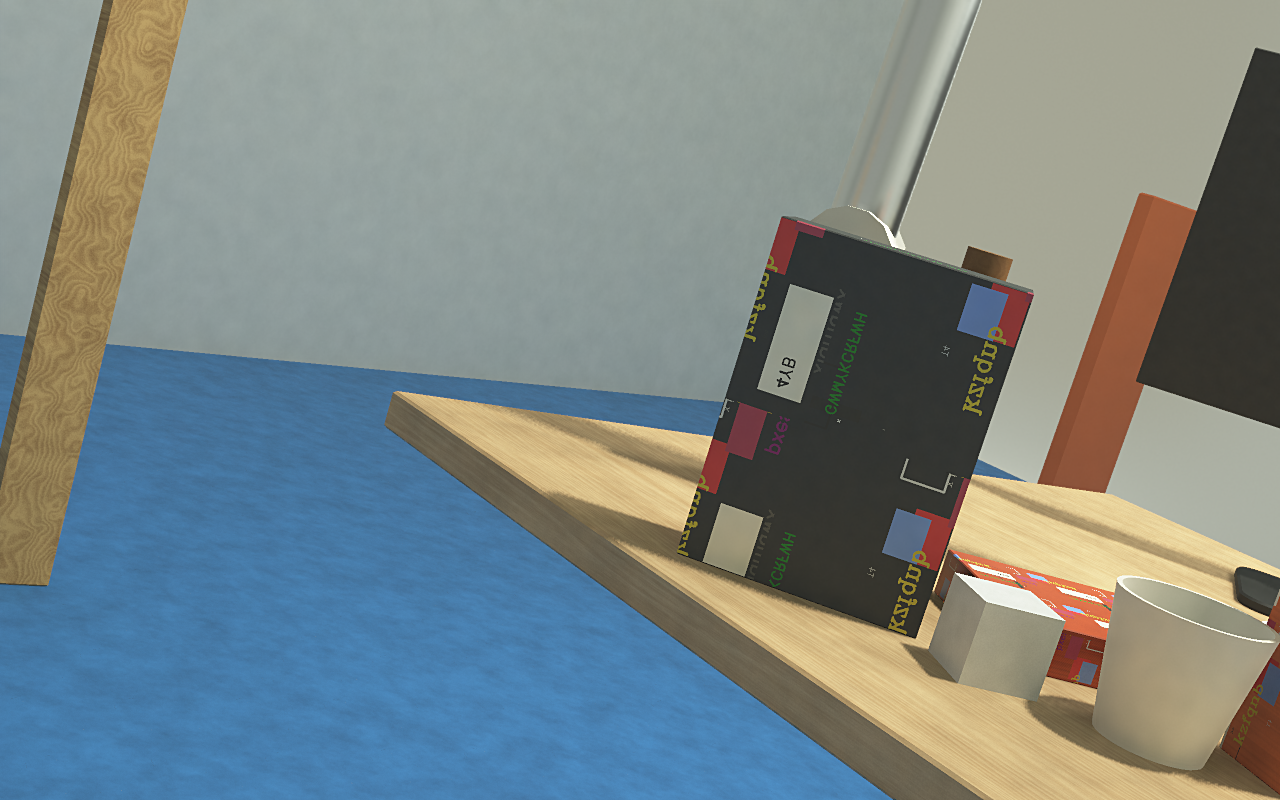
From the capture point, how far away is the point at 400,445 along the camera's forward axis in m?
3.986

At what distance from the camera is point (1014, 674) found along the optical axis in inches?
34.80

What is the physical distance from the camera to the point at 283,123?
4.279 meters

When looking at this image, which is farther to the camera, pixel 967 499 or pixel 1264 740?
pixel 967 499

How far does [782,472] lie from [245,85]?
3511 mm

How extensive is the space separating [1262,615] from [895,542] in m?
0.555

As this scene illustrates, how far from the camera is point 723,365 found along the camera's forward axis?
6.069m

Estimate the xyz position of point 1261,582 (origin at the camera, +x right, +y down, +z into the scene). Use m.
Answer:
(0.568, 0.167, 1.431)

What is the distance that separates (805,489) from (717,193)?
482.2cm

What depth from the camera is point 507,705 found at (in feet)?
8.342

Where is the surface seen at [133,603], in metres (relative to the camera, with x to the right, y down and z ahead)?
(-0.808, 0.324, 2.498)

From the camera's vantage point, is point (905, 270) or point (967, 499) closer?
point (905, 270)

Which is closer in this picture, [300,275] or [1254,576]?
[1254,576]

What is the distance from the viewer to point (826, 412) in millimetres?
941

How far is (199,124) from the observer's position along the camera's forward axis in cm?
409.7

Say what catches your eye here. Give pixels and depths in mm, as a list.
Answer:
- box (853, 423): 938 mm
- block (996, 637): 877 mm

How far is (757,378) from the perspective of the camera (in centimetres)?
94.8

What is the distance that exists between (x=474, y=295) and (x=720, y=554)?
4101 millimetres
